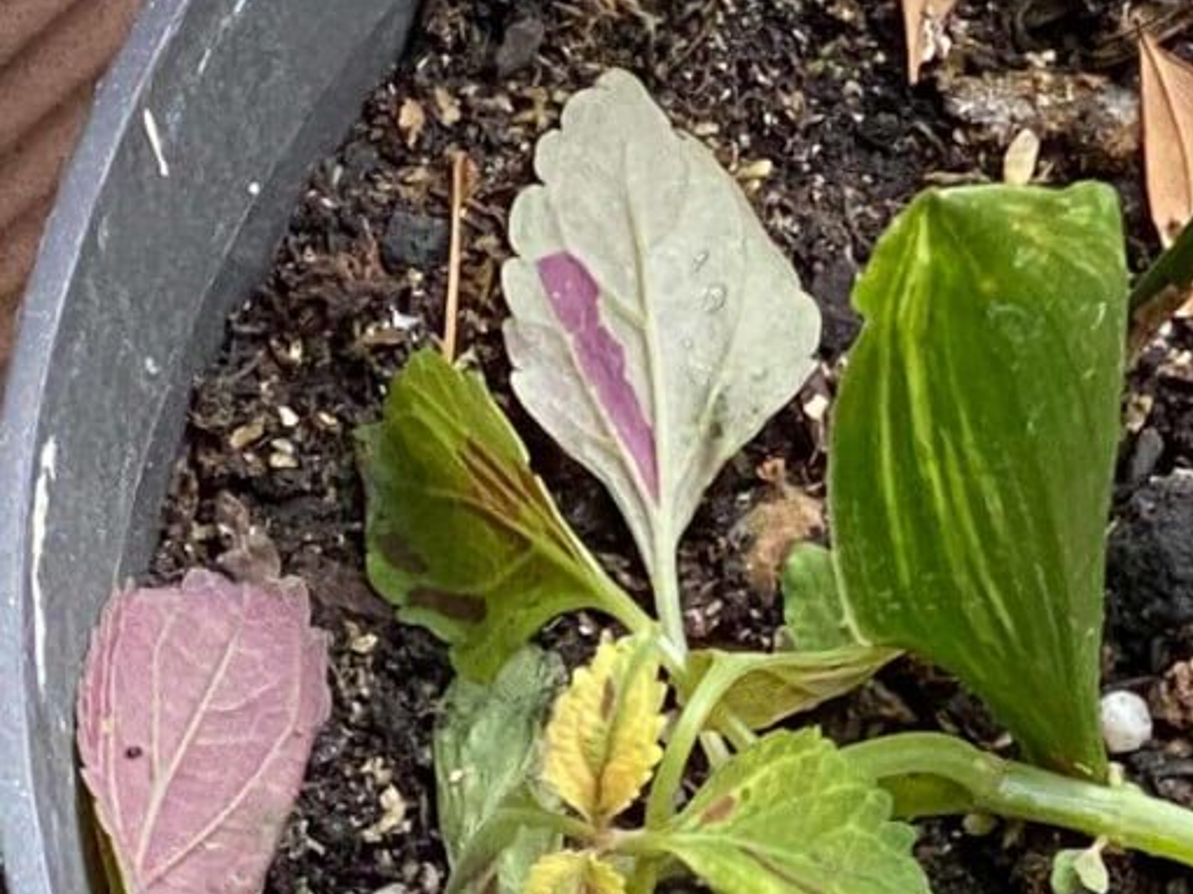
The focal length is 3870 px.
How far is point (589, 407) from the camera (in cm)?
46.2
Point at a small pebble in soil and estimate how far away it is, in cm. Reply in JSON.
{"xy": [1177, 556], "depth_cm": 46.0}
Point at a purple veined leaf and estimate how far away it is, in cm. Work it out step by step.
Pixel: (650, 313)
Opposite edges: (608, 75), (668, 622)
Apparent size = sqrt((668 - 608)^2 + (622 - 75)^2) = 550 px
Physical size ≈ 6.6 cm
Depth = focal length * physical size / apparent size = 3870 * 6.6 / 550 = 46.4 cm
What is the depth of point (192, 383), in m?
0.469
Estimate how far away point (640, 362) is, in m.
0.463
